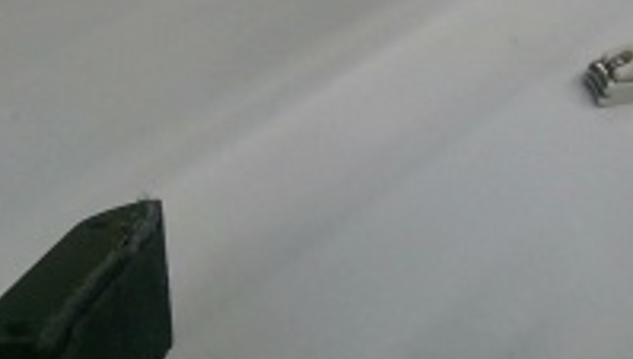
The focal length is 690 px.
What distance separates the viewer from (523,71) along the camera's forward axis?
0.24 meters

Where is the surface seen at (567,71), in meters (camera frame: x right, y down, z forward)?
(0.088, -0.038, 0.238)

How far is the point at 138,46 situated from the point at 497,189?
0.13 m

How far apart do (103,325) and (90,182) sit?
0.14 meters

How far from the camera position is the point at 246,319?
182mm

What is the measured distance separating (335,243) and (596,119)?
0.326ft

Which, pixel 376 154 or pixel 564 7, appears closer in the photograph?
pixel 376 154

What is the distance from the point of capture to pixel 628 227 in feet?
0.66

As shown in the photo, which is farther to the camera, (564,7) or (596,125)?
(564,7)

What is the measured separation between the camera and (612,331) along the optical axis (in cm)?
17.9

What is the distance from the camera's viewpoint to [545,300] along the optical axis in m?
0.18

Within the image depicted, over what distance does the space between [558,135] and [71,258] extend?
0.18m

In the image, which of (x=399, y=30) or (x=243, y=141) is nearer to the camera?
(x=243, y=141)

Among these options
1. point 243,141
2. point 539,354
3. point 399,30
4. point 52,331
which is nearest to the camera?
point 52,331

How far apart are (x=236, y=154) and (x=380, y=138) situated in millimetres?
45

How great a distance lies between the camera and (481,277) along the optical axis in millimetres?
189

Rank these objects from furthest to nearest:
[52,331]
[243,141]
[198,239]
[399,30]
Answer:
[399,30]
[243,141]
[198,239]
[52,331]

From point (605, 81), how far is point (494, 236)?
70mm

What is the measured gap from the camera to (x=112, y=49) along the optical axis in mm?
241

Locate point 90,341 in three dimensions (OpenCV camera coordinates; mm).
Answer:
(-24, 17, 73)

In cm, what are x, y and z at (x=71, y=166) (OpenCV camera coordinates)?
(-7.3, -0.4, 21.2)

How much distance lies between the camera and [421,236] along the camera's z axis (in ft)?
0.65

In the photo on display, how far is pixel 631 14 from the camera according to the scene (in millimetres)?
256
